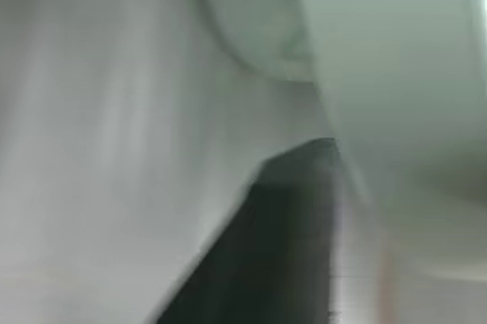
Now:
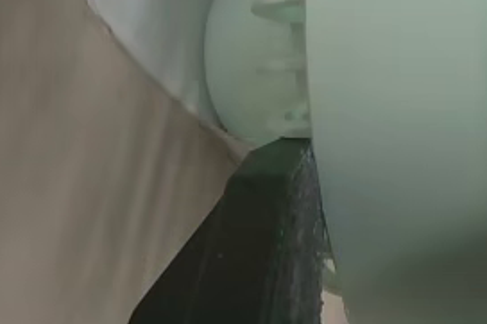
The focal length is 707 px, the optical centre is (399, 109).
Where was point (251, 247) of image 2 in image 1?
on the gripper
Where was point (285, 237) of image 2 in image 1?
on the gripper
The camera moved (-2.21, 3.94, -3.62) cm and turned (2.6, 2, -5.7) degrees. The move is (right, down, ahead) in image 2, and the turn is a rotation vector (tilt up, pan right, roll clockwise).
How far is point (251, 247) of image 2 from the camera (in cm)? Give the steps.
Match in image 1: it moves with the camera, so can't triangulate
Estimated depth: about 6.8 cm
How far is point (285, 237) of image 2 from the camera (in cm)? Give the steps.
Match in image 1: it moves with the camera, so can't triangulate
Estimated depth: about 6.9 cm
